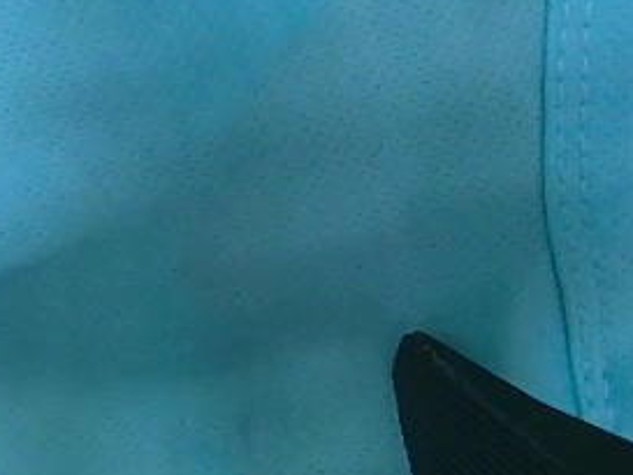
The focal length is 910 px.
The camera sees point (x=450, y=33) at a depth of 14.5 cm.
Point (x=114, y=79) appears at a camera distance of 14.6 cm.
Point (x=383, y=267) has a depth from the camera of 15.4 cm.
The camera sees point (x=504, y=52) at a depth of 14.6 cm.
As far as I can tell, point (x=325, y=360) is 15.8 cm from the camera.
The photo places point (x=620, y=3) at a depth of 13.9 cm.
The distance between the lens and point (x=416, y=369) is 14.3 cm.
